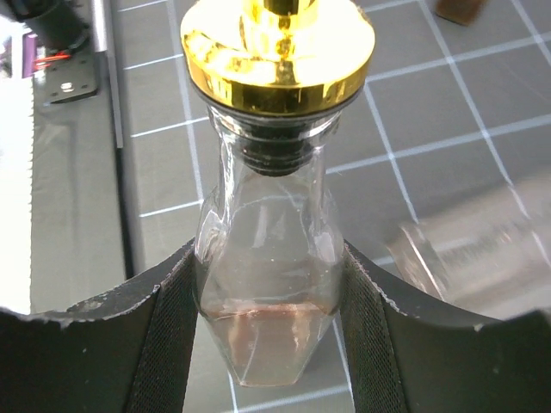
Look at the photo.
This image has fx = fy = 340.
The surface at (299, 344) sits 5.3 inches from the camera.
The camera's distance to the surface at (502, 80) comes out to 15.3 inches.
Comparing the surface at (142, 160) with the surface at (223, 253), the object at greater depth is the surface at (142, 160).
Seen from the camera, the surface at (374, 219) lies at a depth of 13.9 inches.
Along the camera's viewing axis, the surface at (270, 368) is 6.1 inches out.
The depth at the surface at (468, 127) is 14.8 inches.
